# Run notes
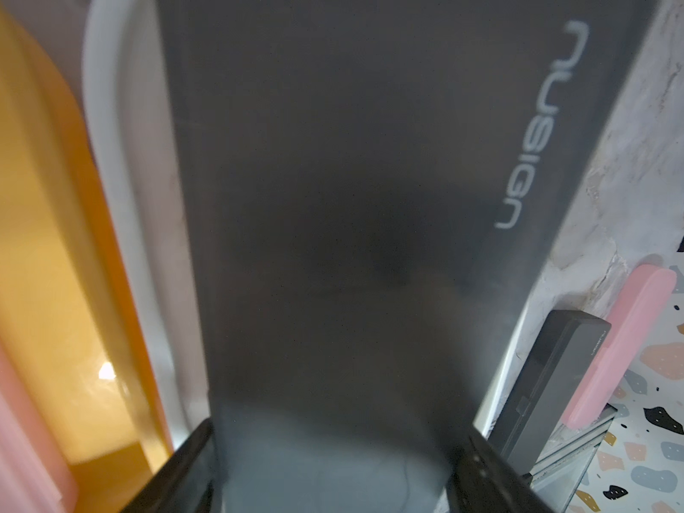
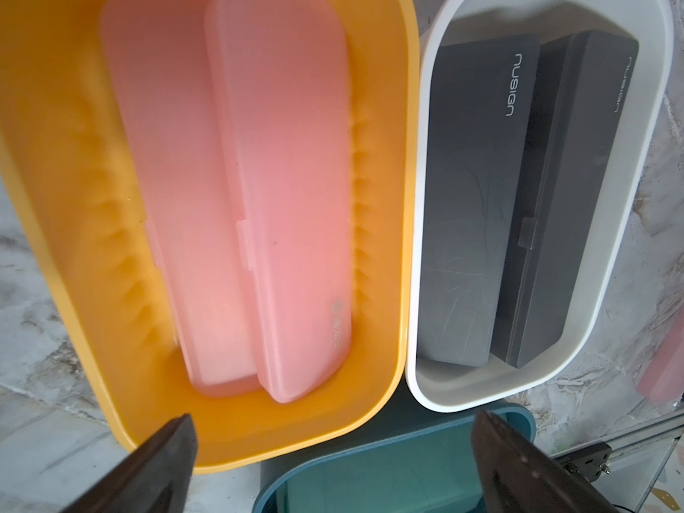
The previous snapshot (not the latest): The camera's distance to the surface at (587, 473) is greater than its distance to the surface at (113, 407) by 40 centimetres.
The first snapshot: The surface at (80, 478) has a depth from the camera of 14 centimetres.
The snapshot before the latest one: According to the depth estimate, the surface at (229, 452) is 8 centimetres from the camera.
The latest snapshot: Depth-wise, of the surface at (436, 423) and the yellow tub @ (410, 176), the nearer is the yellow tub @ (410, 176).
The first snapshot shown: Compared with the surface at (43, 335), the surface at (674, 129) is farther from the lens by 16 centimetres.
